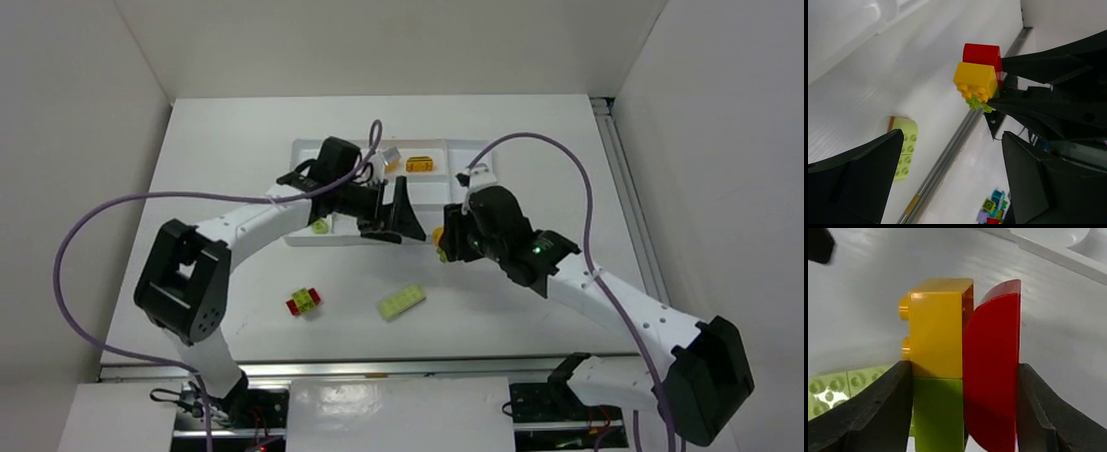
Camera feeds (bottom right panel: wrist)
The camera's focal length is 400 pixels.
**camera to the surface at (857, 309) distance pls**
31.1cm

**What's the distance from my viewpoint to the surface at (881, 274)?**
30.4cm

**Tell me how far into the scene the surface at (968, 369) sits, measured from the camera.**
14.1cm

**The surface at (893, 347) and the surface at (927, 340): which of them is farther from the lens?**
The surface at (893, 347)

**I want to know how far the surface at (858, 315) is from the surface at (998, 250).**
11.7cm

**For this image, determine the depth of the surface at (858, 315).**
31.1cm

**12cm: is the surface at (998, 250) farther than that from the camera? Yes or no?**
Yes

